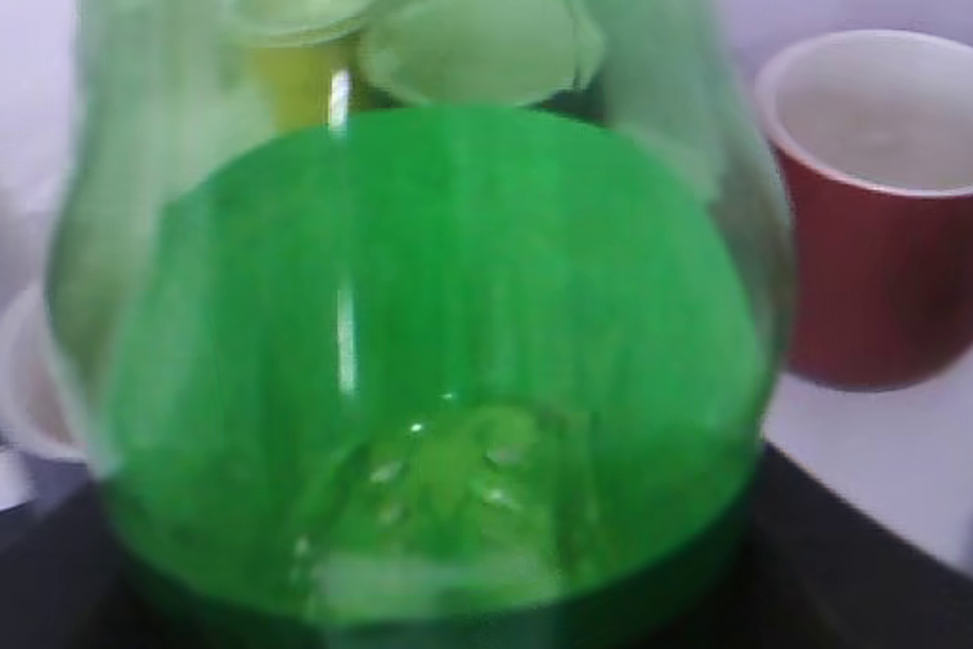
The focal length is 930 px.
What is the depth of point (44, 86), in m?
0.50
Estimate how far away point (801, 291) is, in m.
0.30
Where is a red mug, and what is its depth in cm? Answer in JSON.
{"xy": [913, 141], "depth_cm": 30.5}
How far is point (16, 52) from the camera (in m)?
0.52
